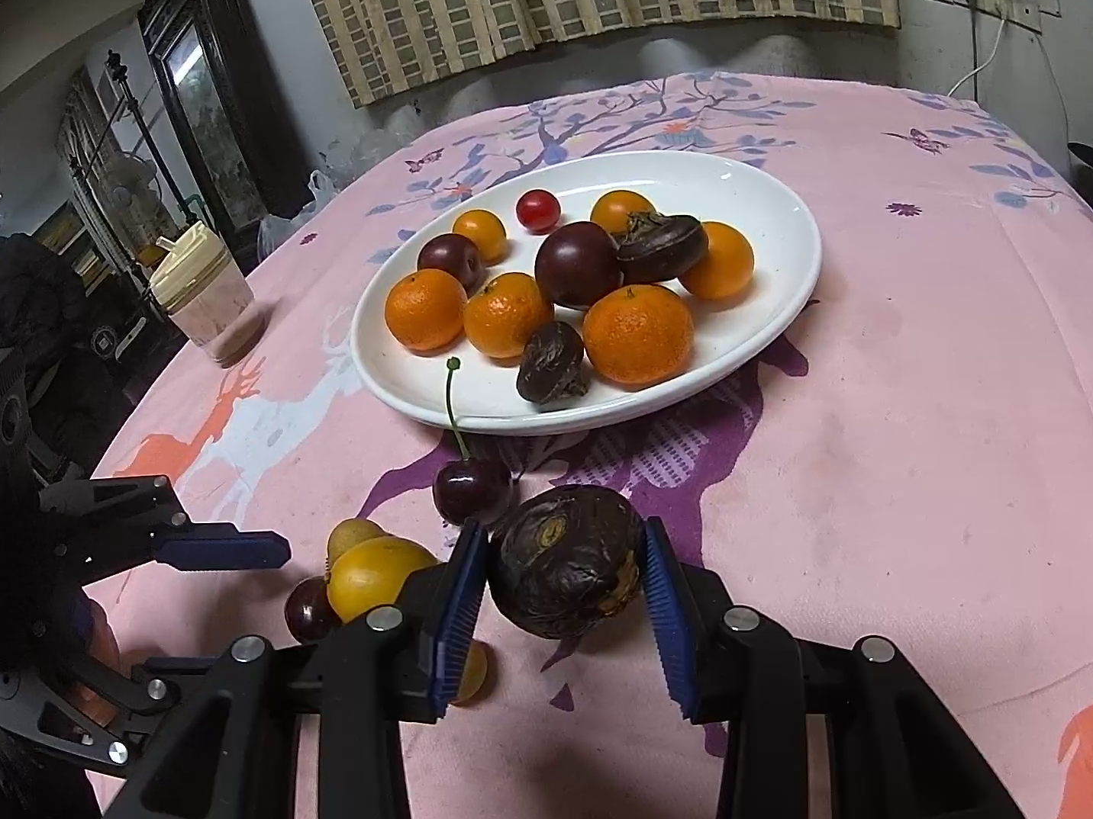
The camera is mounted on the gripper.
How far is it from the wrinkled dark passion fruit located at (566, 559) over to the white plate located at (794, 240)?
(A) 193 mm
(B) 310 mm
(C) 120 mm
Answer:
(A) 193 mm
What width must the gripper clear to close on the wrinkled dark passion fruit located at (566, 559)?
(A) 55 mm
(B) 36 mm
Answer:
(B) 36 mm
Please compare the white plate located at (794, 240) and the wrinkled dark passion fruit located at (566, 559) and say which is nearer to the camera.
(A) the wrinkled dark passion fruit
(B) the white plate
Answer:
(A) the wrinkled dark passion fruit
